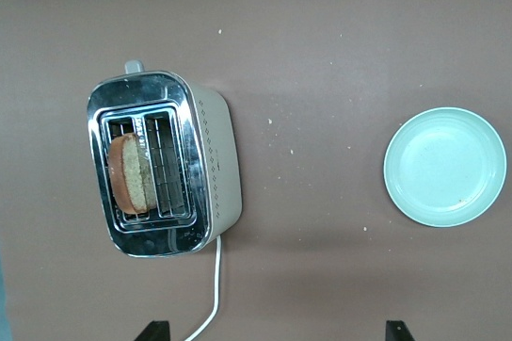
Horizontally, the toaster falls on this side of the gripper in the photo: left
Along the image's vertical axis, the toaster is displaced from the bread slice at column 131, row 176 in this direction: up.
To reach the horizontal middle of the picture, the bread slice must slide right.
